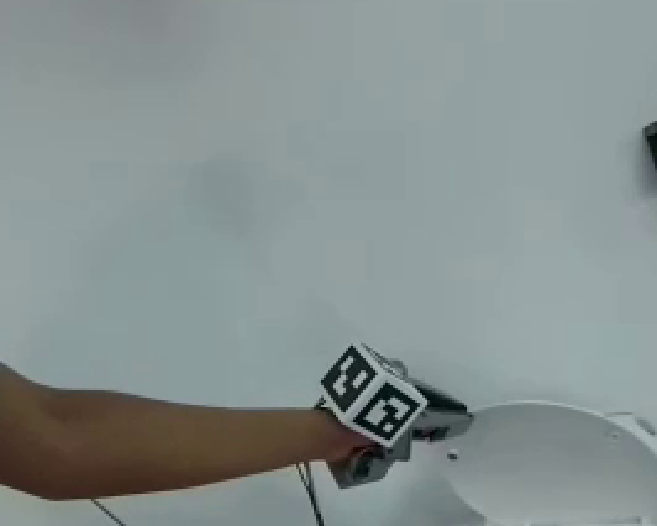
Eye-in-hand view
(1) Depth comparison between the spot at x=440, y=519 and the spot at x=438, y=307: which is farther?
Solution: The spot at x=440, y=519
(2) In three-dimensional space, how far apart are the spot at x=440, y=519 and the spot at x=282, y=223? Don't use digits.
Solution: One thousand ninety millimetres
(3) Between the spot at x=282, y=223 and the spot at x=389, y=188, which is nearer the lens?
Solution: The spot at x=389, y=188
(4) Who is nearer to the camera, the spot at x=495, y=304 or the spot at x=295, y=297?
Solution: The spot at x=495, y=304
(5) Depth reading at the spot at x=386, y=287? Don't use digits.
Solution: Nine hundred fifty-nine millimetres
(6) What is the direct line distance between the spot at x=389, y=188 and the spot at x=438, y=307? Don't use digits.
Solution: Three hundred eight millimetres
